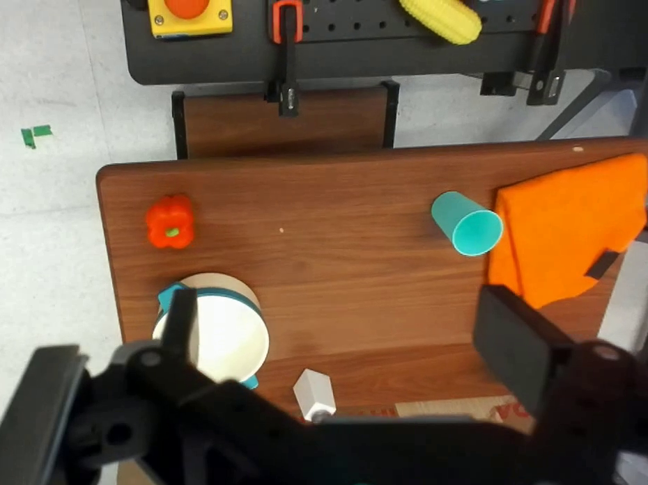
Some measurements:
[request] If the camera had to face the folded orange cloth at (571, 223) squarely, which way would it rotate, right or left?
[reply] Right.
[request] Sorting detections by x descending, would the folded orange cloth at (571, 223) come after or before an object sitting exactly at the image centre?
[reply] Before.
